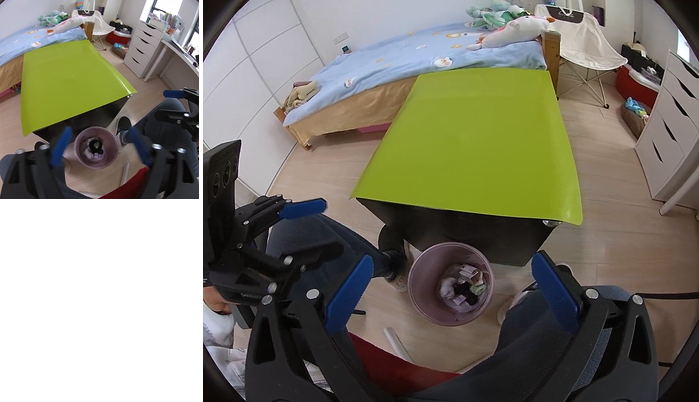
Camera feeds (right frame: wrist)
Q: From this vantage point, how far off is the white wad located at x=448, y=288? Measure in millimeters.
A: Maybe 555 millimeters.
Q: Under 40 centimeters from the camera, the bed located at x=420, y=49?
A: no
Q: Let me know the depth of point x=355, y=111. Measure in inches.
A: 35.5 inches.
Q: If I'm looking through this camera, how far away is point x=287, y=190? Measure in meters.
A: Approximately 1.176 meters.
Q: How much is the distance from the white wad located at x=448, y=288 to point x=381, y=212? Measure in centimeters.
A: Close to 32.2 centimeters.
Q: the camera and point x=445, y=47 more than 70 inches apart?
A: no
